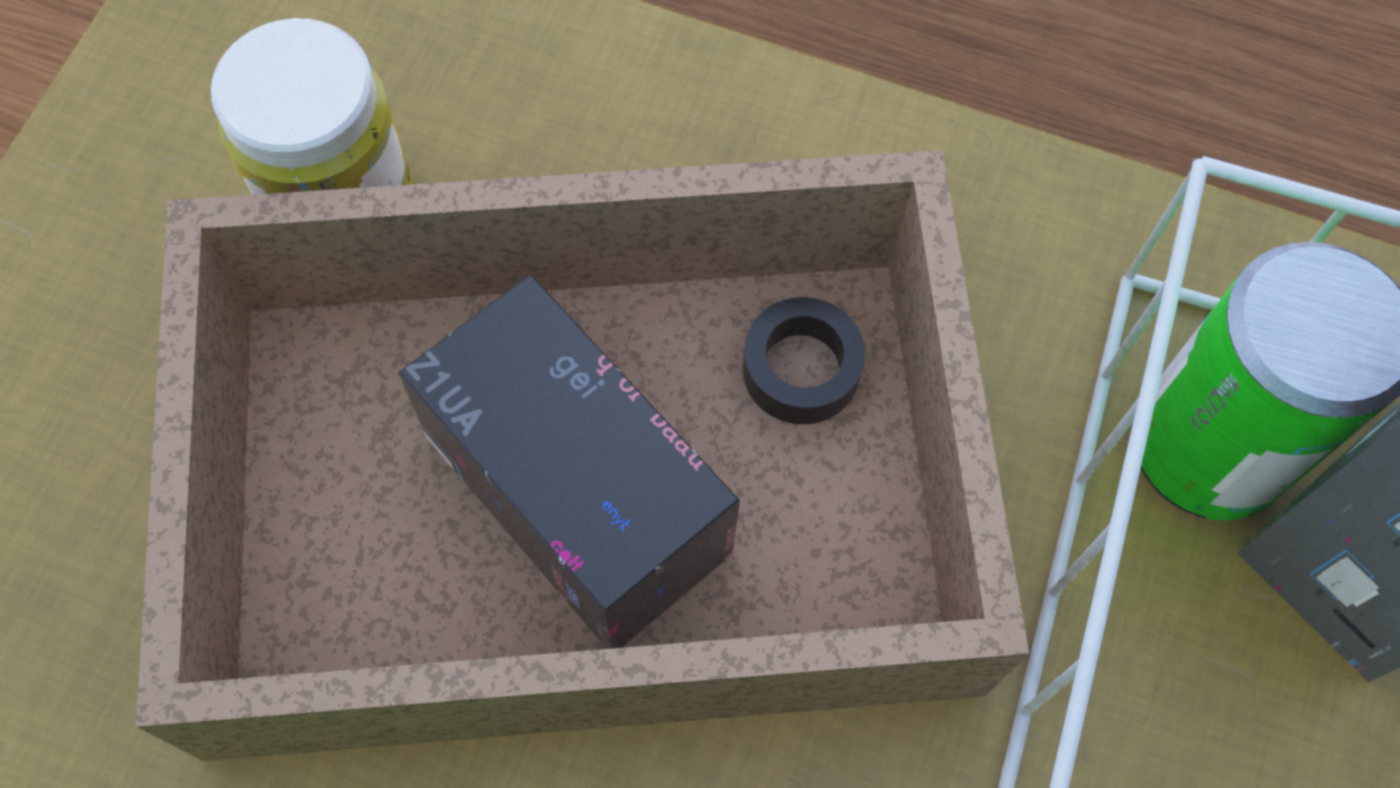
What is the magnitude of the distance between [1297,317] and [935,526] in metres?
0.16

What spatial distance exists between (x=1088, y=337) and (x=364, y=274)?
1.005ft

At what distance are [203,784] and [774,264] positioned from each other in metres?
0.31

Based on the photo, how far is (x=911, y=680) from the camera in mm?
529

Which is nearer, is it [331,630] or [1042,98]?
[331,630]

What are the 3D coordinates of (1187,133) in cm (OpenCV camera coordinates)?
(48.1, -25.7, 145.3)

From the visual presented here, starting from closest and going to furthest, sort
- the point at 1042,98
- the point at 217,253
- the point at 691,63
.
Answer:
the point at 217,253
the point at 691,63
the point at 1042,98

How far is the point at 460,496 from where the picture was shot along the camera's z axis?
1.954 feet

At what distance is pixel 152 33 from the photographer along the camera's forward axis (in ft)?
2.24

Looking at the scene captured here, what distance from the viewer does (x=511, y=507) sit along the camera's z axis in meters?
0.53

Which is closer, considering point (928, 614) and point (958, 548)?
point (958, 548)

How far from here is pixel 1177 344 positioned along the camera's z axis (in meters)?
0.63

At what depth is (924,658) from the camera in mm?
501

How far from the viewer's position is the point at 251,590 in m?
0.58

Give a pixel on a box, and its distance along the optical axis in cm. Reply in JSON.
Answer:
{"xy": [573, 461], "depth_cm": 52.9}

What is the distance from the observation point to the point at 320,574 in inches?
22.92

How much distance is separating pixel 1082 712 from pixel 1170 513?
0.521 feet

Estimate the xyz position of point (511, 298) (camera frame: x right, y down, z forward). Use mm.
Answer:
(-71, -36, 553)
